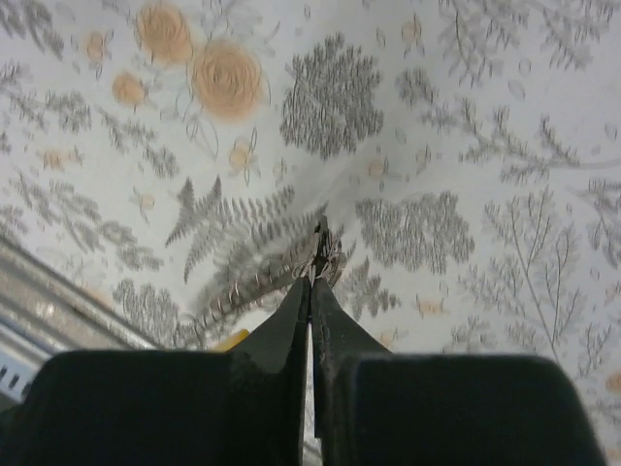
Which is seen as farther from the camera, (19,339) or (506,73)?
(19,339)

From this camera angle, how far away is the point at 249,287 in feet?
0.83

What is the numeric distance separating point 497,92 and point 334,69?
0.284 feet

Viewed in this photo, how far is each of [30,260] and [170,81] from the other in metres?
0.17

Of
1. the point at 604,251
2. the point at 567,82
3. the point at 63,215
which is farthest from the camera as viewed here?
the point at 63,215

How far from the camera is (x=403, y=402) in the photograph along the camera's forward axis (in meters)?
0.03

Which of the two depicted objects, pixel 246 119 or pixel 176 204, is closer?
pixel 246 119

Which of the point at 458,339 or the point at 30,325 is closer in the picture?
the point at 458,339

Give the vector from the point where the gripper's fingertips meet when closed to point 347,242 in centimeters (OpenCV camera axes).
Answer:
(2.2, -1.6, 8.7)

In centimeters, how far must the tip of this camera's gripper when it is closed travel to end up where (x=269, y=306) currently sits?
11.6

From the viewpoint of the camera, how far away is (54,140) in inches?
9.06

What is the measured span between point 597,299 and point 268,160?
22.0 centimetres

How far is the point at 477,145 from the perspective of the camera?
208 mm

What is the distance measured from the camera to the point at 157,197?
0.24 m

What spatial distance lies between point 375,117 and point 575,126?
0.350 ft

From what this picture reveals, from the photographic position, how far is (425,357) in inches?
1.35

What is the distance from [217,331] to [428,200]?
0.554 feet

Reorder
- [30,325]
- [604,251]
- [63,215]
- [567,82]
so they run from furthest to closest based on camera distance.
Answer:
[30,325], [63,215], [604,251], [567,82]

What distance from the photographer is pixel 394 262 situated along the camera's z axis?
0.24 metres

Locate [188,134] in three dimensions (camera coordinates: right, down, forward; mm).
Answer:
(-73, -60, 221)

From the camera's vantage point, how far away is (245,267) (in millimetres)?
249

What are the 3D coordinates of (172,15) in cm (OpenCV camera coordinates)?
(-7.5, -11.8, 19.9)

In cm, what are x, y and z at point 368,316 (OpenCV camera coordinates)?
(3.6, 5.3, 25.4)

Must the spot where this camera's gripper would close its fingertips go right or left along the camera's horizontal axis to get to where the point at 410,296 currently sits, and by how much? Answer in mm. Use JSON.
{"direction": "right", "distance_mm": 63}

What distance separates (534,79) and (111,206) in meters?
0.26

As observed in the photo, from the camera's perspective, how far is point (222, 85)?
210mm

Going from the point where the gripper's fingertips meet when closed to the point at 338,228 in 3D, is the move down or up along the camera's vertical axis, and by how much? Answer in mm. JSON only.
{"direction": "up", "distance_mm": 24}
